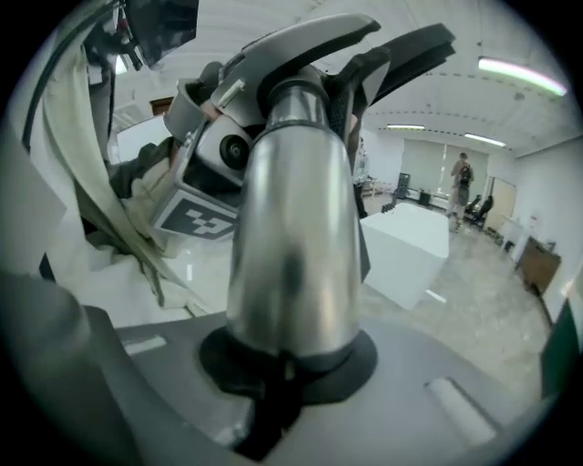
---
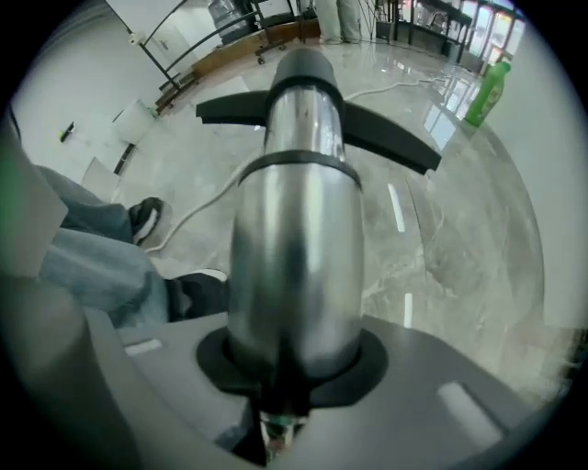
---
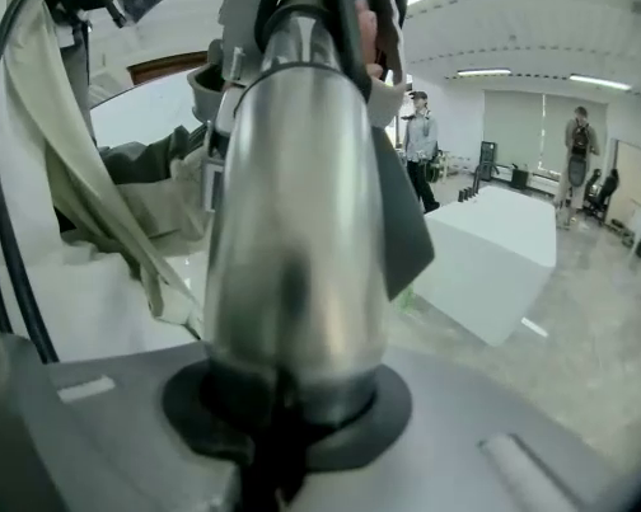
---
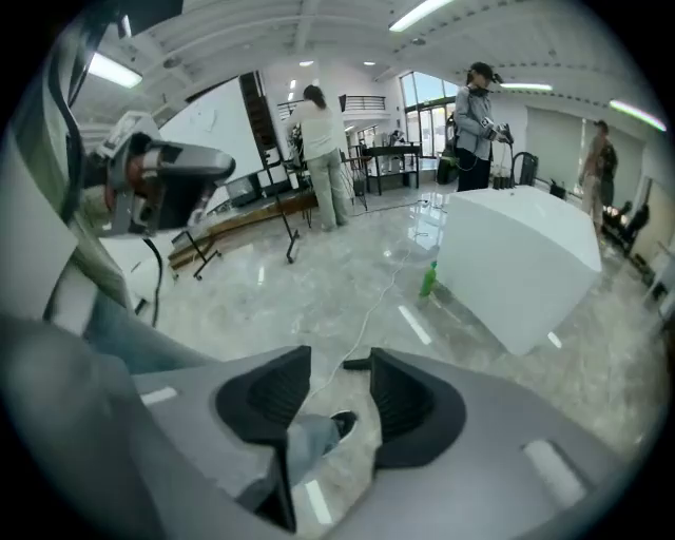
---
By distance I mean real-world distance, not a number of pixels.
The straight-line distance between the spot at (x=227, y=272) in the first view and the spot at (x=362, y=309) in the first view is 128.7 cm.
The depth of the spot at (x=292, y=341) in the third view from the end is 4.6 cm.
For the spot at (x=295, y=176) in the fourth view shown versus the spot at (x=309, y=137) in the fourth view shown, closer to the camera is the spot at (x=309, y=137) in the fourth view shown.
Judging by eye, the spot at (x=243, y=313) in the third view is 5.7 cm from the camera.
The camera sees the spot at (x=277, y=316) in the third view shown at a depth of 5.7 cm.
